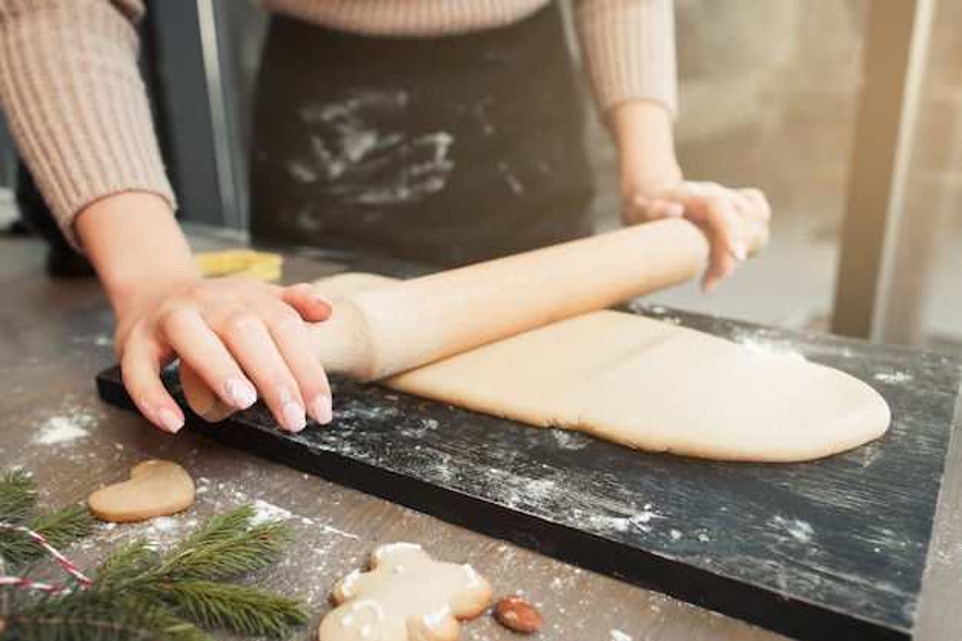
What is the real-world size of the heart-shaped gingerbread cookie @ x=145, y=494 at its longest, in centimeters? Digits only.
5.4
What is the real-world size of the rolled dough @ x=652, y=389 at its longest, in centimeters? Digits only.
33.1
